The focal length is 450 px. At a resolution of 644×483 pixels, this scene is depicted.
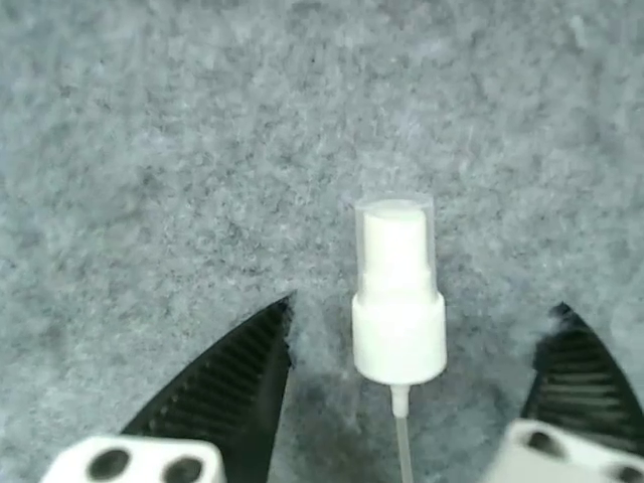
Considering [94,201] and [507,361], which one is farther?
[507,361]

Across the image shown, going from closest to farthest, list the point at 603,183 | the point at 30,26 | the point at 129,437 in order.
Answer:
the point at 129,437 → the point at 30,26 → the point at 603,183

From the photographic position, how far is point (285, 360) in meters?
0.123

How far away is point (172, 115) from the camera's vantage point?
0.110 metres

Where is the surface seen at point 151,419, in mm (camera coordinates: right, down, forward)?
(-32, 34, 87)

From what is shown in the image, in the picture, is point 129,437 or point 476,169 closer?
point 129,437

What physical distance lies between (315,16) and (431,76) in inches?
1.23

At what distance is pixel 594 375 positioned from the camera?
0.094m

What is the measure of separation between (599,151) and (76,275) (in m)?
0.141

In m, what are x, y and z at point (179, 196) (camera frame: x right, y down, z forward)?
(-0.036, -0.011, 0.115)

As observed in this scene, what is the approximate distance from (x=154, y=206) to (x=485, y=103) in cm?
8.8

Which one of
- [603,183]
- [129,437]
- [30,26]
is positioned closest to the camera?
[129,437]

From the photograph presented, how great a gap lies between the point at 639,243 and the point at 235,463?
0.399 feet

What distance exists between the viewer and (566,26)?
111mm

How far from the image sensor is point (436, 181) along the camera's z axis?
119 millimetres

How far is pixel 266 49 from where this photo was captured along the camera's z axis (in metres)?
0.108

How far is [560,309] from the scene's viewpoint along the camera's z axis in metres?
0.132

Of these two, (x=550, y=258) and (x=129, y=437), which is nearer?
(x=129, y=437)

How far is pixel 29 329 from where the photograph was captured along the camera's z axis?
0.121m

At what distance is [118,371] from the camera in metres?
0.126

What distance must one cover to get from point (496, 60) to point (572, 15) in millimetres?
21

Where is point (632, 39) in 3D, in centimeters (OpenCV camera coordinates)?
(7.8, -5.0, 11.4)

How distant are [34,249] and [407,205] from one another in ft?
0.311
